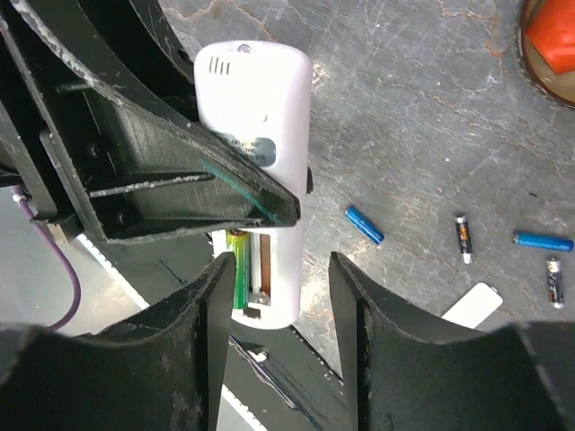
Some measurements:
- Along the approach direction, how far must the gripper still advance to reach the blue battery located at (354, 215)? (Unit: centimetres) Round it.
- 12 cm
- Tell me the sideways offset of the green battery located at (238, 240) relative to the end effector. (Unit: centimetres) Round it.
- left 2 cm
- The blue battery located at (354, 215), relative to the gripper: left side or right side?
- right
